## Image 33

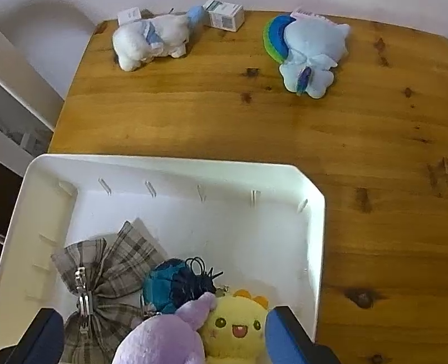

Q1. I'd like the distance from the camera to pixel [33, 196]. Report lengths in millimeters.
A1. Approximately 342 millimeters

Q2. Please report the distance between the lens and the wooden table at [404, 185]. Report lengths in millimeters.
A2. Approximately 373 millimeters

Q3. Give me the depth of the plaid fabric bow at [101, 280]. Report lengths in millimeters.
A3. Approximately 337 millimeters

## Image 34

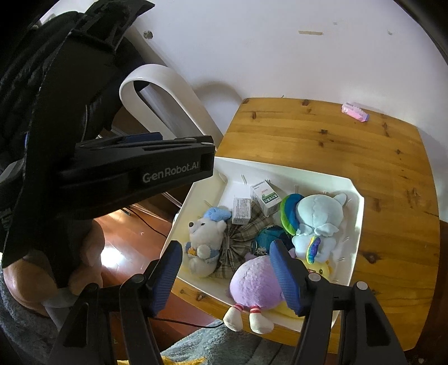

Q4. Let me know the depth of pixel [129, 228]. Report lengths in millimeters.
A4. Approximately 1438 millimeters

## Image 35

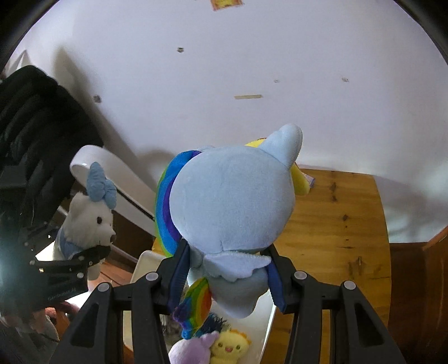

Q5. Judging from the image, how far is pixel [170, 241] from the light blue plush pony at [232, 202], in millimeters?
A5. Approximately 58 millimeters

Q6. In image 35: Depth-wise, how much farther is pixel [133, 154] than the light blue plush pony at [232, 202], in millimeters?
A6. Approximately 567 millimeters

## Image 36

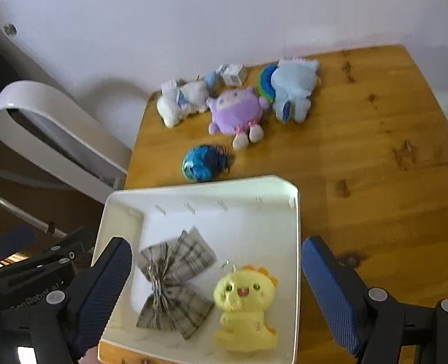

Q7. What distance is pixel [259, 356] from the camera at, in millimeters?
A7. Approximately 302 millimeters

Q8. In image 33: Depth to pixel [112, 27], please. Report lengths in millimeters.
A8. Approximately 541 millimeters

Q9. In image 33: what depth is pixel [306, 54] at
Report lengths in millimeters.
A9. Approximately 416 millimeters

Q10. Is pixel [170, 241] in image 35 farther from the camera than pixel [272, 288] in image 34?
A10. No

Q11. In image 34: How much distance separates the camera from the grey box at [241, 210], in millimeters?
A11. Approximately 304 millimeters

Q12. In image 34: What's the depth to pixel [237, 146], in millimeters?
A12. Approximately 461 millimeters

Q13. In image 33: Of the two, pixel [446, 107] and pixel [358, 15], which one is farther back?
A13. Pixel [358, 15]

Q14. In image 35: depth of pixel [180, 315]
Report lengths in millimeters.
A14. Approximately 74 millimeters

